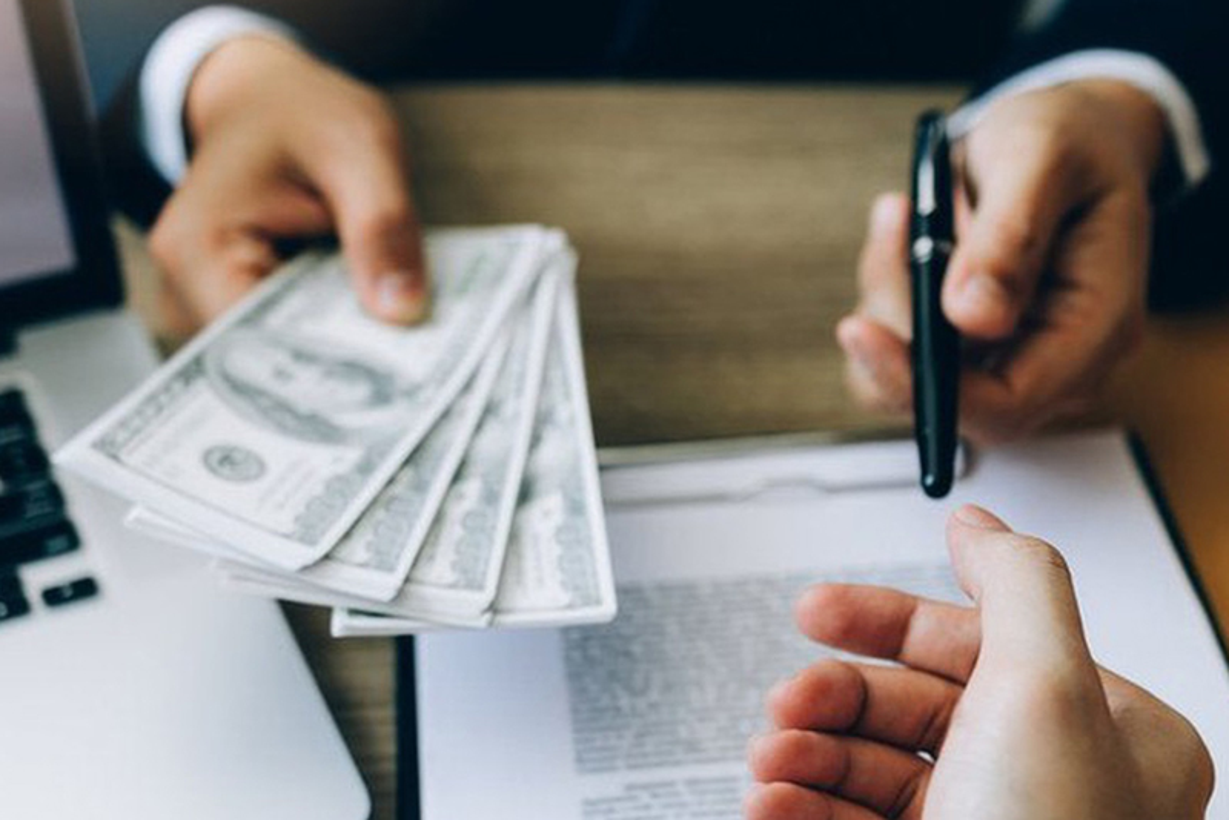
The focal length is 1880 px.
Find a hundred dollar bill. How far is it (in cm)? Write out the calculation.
Location: (301, 398)
Opposite edges: (131, 499), (546, 237)
Span in pixels = √((546 - 131)² + (499 - 237)²) = 491 px
Real span ≈ 14.7 cm
Distance from the camera = focal length × real span / span in pixels = 1880 × 14.7 / 491 = 56.3 cm
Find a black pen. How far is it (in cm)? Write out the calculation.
Location: (931, 310)
Opposite edges: (928, 111), (937, 495)
Span in pixels = √((937 - 928)² + (495 - 111)²) = 384 px
Real span ≈ 11.6 cm
Distance from the camera = focal length × real span / span in pixels = 1880 × 11.6 / 384 = 56.8 cm
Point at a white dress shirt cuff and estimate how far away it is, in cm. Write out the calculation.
Location: (1108, 71)
Opposite edges: (963, 105), (1197, 114)
Span in pixels = √((1197 - 963)² + (114 - 105)²) = 234 px
Real span ≈ 8.7 cm
Distance from the camera = focal length × real span / span in pixels = 1880 × 8.7 / 234 = 69.9 cm
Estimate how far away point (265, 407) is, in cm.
56.4
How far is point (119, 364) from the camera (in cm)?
58.9
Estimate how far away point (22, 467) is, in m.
0.544
